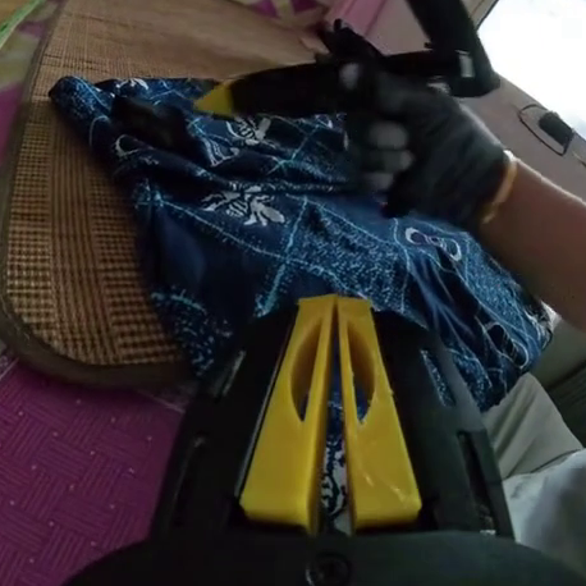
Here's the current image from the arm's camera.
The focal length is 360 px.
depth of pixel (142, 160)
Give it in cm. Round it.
30

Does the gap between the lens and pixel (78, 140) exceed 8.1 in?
Yep.

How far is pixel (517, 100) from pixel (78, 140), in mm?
1980

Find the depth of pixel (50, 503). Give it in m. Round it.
0.17

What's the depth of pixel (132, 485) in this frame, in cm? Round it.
20

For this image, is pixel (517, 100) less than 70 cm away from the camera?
Nope.

